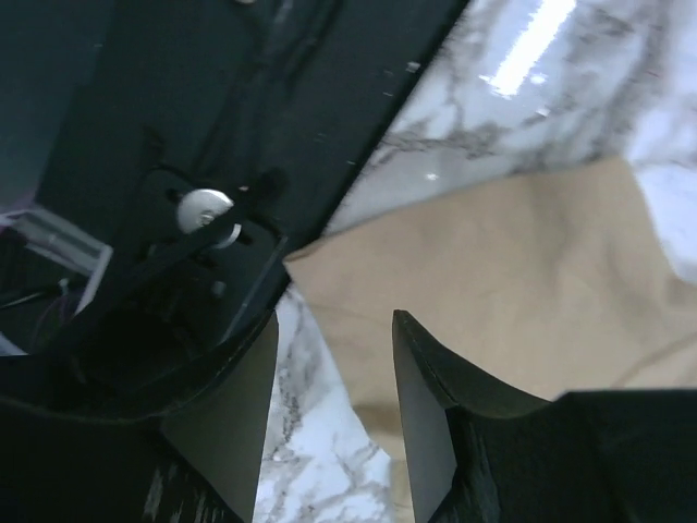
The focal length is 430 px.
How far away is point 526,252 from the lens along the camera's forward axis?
20.6 centimetres

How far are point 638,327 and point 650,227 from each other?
54mm

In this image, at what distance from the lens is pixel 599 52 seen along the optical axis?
0.173 m

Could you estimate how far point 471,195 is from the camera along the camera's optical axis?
0.648 feet

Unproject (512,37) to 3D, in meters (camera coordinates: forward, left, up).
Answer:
(0.174, -0.066, 0.093)

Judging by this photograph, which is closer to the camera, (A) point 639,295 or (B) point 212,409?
(B) point 212,409

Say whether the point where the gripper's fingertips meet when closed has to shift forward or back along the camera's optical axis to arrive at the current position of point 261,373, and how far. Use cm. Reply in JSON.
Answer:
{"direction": "back", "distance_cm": 2.5}

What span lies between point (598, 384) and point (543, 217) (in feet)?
0.339

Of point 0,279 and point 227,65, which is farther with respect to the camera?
point 0,279

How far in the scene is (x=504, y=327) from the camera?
222mm

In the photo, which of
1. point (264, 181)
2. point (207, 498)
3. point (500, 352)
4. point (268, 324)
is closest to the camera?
point (207, 498)

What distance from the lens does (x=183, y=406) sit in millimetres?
71

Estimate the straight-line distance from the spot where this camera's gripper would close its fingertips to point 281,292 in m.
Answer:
0.083

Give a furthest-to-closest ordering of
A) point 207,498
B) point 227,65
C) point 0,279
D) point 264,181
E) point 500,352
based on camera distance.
point 0,279
point 500,352
point 264,181
point 227,65
point 207,498

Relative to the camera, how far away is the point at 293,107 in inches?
7.49

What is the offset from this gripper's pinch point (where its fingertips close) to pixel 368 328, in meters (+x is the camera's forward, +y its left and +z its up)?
(0.077, -0.015, -0.015)

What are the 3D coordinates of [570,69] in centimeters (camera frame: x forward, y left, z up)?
(17.6, -9.1, 8.1)

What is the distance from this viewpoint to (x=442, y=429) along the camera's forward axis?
2.84 inches

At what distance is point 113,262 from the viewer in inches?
8.62

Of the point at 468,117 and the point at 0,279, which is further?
the point at 0,279

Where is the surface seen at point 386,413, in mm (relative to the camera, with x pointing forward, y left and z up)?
(245, -20, -86)

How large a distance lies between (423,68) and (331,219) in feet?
0.258

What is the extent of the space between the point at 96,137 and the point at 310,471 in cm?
22.5

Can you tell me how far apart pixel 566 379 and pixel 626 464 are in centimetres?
22.8

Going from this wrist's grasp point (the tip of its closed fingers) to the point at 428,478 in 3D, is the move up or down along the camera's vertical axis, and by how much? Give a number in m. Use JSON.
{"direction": "down", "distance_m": 0.024}

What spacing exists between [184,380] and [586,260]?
19.1 centimetres

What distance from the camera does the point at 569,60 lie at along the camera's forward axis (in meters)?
0.175
